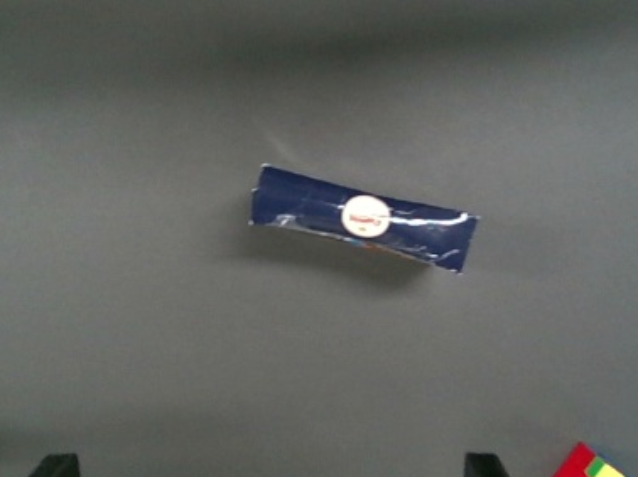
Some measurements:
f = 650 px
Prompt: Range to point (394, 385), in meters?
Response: 0.58 meters

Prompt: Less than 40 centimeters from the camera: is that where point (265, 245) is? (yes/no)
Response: no

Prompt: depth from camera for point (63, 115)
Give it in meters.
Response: 0.58 meters

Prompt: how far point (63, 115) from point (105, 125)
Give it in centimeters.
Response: 4 centimeters

